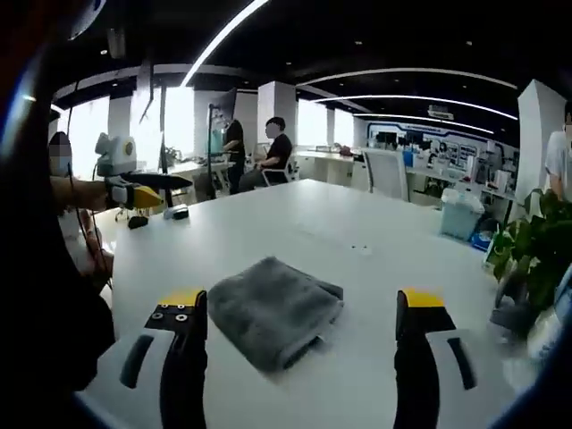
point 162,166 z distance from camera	0.86 m
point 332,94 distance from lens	5.18 m
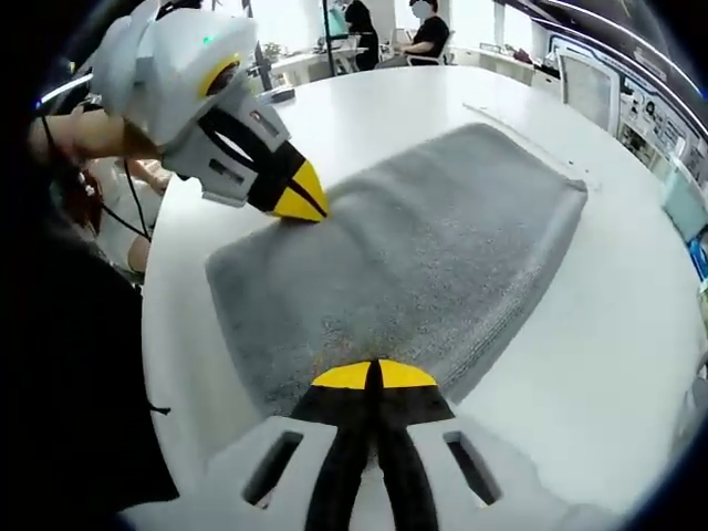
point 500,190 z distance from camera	0.19 m
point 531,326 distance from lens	0.12 m
